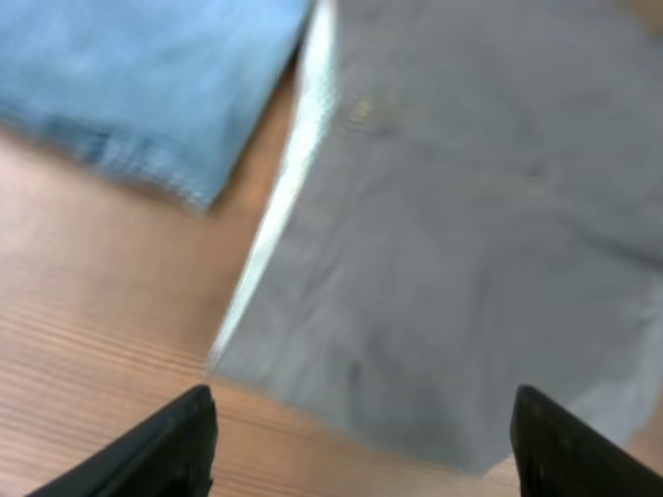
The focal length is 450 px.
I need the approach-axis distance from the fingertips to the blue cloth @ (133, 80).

0.225 m forward.

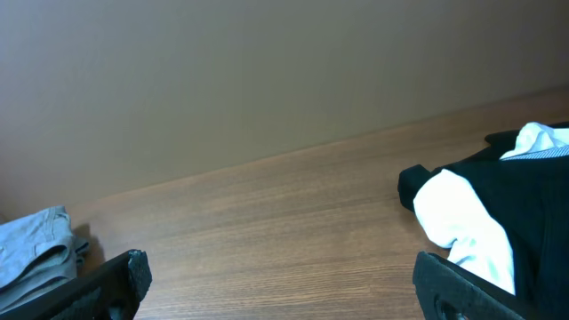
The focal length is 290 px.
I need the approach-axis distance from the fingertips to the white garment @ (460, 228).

0.159 m forward.

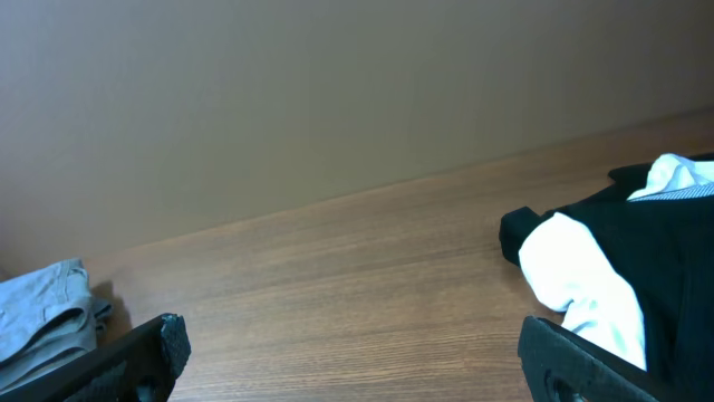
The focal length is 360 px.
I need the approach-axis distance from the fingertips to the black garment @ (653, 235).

0.208 m forward.

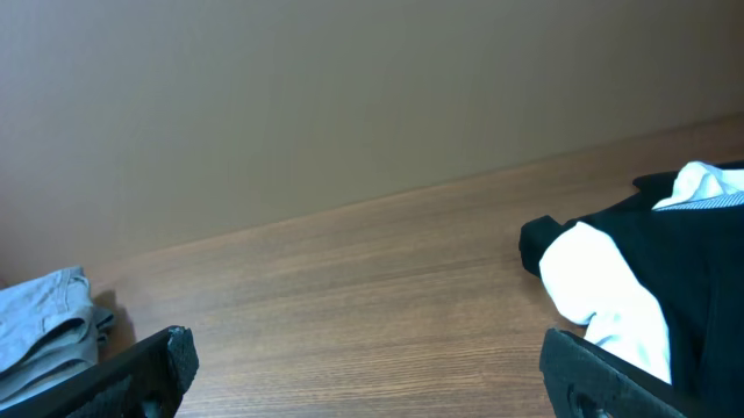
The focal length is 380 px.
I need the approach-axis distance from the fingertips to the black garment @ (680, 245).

0.200 m forward.

